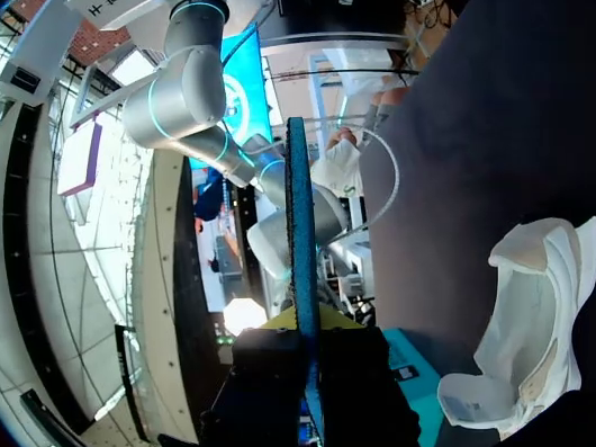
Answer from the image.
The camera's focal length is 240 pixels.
Depth of the spot at (163, 314) from the viewer?
~16.0 feet.
Quick check: how far is the spot at (214, 389) from the spot at (156, 375)?
~5.5 feet.
Figure out whether the spot at (190, 283) or the spot at (180, 88) is nearer the camera.
The spot at (180, 88).
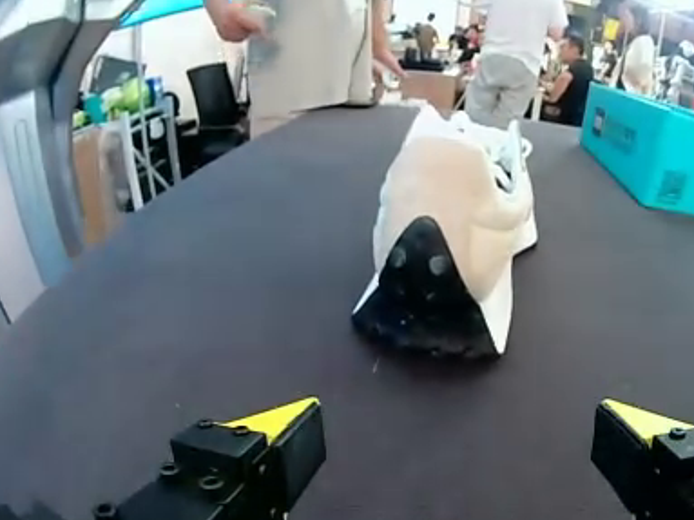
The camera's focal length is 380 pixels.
Depth of the spot at (689, 385) from the viewer?
~0.5 feet.
Quick check: how far is the spot at (296, 249) from the spot at (564, 71)?
~9.6 feet.
Figure out whether the spot at (462, 377) or the spot at (680, 28) is nearer the camera.
The spot at (462, 377).
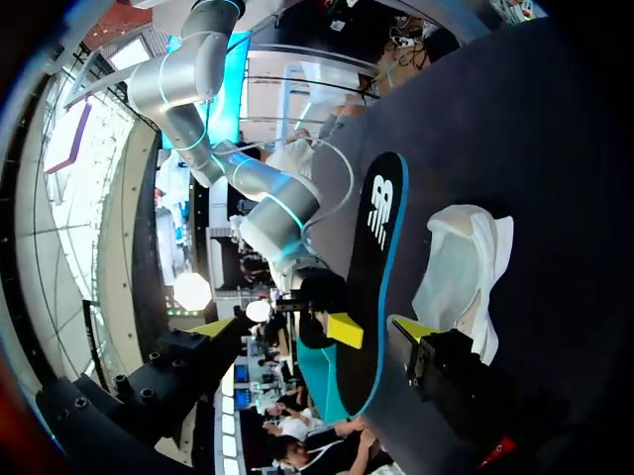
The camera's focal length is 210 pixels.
Depth of the spot at (223, 244) from the viewer?
~18.4 feet.
Quick check: how far is the spot at (337, 187) from the spot at (223, 244)?
~18.4 feet.
Figure out whether the spot at (158, 328) or the spot at (271, 233) is nearer the camera.
The spot at (271, 233).
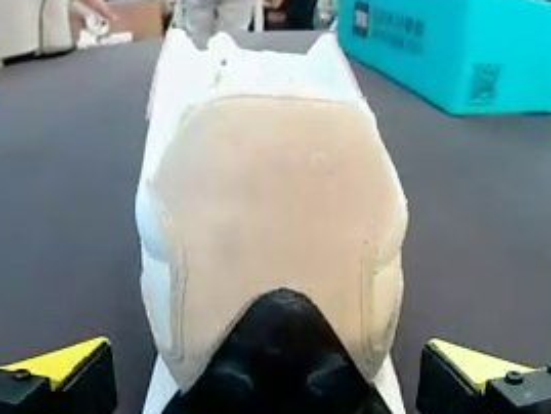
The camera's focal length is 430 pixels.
Depth of the spot at (478, 101) from the viewer?
~1.4 feet.
Quick check: how far is the spot at (343, 7) from the spot at (21, 21)?
~2.1 feet.
Figure out whether the spot at (21, 21) or the spot at (181, 365) is nearer the camera.
The spot at (181, 365).
